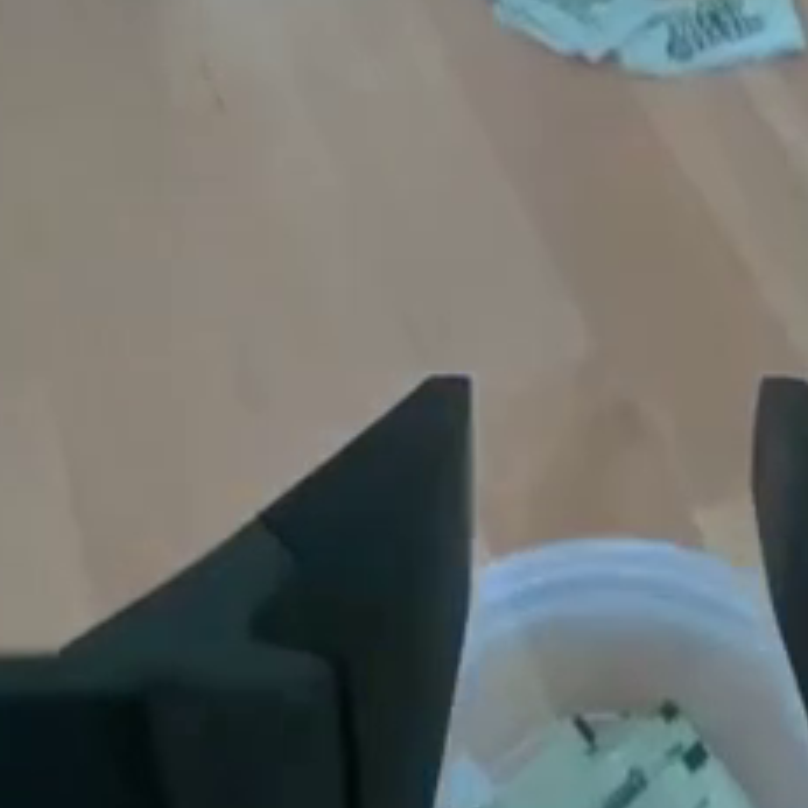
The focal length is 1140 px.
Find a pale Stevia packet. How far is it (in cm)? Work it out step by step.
Pixel: (722, 26)
Edges: (621, 46), (796, 11)
Apparent size = √((796 − 621)² + (46 − 11)²) = 178 px
Actual size ≈ 6.0 cm
Distance = focal length × actual size / apparent size = 1140 × 6.0 / 178 = 38.4 cm
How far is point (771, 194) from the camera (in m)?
0.332
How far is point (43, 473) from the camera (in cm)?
28.9
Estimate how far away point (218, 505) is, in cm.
28.2
